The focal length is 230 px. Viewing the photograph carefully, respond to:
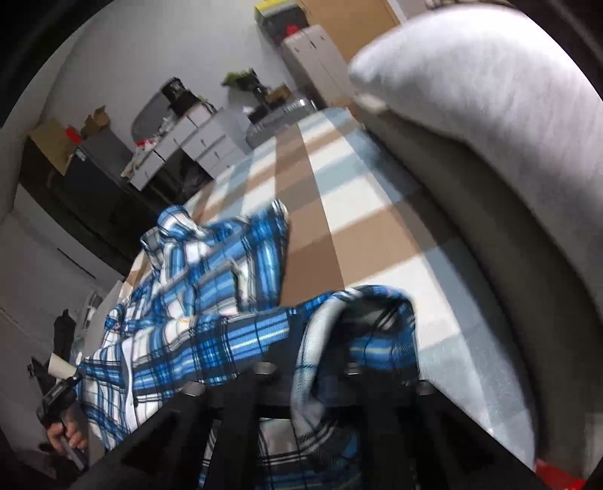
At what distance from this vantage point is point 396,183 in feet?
0.710

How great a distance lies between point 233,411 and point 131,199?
7.237 ft

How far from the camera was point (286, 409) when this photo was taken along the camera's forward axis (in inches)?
2.88

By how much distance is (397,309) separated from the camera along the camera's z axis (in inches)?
5.13

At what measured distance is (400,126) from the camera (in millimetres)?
176

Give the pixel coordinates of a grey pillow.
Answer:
(490,94)

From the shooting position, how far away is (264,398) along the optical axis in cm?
7.5

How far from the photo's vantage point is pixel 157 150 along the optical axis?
135.1 centimetres

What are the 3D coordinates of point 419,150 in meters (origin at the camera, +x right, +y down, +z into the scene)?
(0.092, -0.091, 0.160)

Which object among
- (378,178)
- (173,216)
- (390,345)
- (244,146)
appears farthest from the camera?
(244,146)

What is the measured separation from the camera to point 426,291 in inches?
5.72

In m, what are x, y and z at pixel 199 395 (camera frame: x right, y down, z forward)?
(-0.040, 0.049, 0.069)

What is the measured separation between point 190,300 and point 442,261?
270mm

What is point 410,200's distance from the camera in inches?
7.66

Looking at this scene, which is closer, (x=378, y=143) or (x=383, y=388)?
(x=383, y=388)

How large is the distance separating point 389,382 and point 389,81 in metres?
0.180

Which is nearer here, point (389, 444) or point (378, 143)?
point (389, 444)

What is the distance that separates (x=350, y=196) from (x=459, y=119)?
164 millimetres
